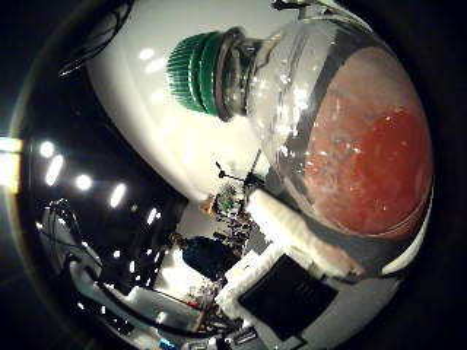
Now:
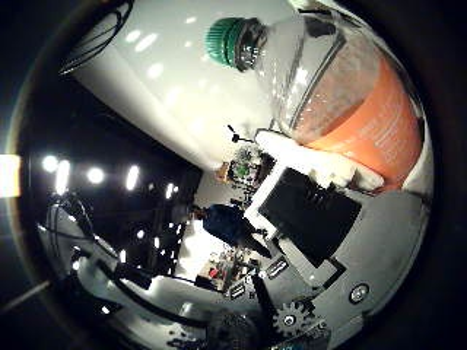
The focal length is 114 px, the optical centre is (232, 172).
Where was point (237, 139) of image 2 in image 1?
[223, 175]
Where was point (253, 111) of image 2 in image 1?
[238, 151]
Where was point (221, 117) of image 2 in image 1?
[210, 151]
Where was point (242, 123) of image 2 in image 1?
[230, 161]
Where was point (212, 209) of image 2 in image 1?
[194, 241]
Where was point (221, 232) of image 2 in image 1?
[201, 266]
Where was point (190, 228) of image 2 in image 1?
[169, 258]
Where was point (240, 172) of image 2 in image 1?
[224, 206]
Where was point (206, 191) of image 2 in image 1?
[189, 222]
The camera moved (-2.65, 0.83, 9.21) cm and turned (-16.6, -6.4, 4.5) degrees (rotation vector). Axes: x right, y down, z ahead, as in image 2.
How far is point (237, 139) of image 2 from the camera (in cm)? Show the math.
Same point in image 1: (223, 175)
Lens distortion: small
Corrected for the turn = (223, 175) rotated by (16.6, 6.4, -4.5) degrees = (235, 142)
Shift in y = 142 - 139 = 3 px, too small to triangulate
Depth by eye ~ 124.7 cm
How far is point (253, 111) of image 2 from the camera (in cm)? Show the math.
Same point in image 1: (238, 151)
Lens distortion: too large to triangulate
Depth by eye ~ 92.2 cm
